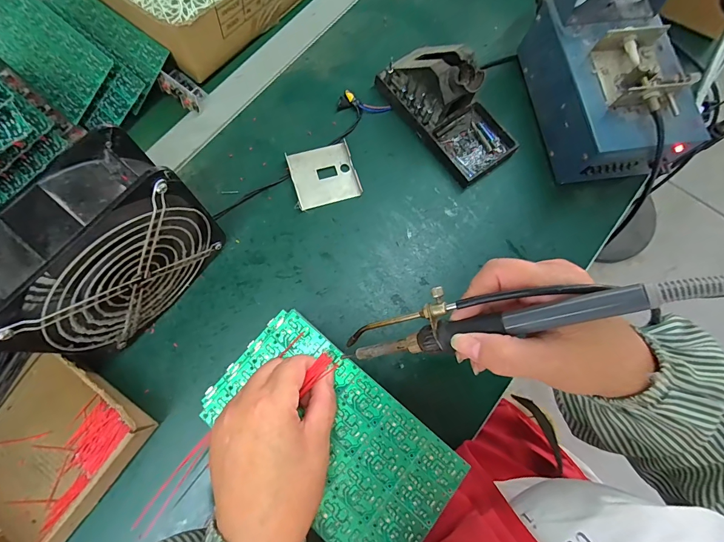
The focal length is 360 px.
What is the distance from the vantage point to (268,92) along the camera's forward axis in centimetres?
41.9

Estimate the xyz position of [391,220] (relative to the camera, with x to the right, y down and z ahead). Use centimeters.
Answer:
(3.0, -5.4, 39.2)

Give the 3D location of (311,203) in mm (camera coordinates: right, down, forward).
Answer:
(-54, -71, 382)

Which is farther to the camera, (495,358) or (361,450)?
(361,450)

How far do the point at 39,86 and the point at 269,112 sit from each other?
257 mm

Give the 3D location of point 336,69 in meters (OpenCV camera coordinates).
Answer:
(-0.032, -0.240, 0.434)

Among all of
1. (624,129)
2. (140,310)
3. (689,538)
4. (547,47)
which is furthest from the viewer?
(547,47)

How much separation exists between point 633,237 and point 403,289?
1313 millimetres

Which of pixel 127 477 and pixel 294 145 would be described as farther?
pixel 294 145

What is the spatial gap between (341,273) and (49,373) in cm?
28.6

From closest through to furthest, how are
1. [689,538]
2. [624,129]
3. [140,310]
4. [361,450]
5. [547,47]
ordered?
[689,538] < [361,450] < [140,310] < [624,129] < [547,47]

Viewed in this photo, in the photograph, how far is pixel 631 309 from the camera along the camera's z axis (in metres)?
0.18

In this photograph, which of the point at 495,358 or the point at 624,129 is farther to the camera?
the point at 624,129

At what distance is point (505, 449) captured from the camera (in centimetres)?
38.0

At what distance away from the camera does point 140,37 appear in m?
0.39

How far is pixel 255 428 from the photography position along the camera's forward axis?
19.9 cm

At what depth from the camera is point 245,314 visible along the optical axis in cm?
35.1

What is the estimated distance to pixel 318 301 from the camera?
362 mm

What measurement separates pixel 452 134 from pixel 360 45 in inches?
6.32

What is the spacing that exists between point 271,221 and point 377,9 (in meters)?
0.32

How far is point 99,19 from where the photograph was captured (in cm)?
40.5

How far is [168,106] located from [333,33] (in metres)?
0.22

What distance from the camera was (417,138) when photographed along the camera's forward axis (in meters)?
0.42
